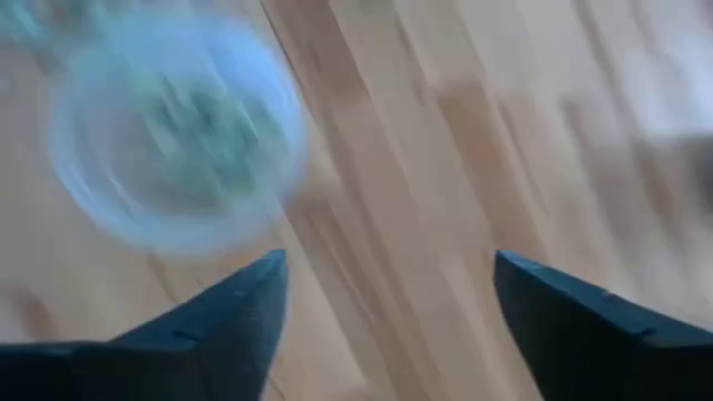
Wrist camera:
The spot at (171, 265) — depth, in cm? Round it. 24 cm.
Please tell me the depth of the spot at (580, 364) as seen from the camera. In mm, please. Maybe 71 mm.
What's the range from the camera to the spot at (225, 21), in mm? About 240 mm from the camera.
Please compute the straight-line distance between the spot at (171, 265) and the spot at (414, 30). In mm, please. That's roughly 235 mm.
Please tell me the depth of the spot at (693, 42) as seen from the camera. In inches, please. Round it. Depth: 12 in.
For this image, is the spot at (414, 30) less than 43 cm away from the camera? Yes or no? yes
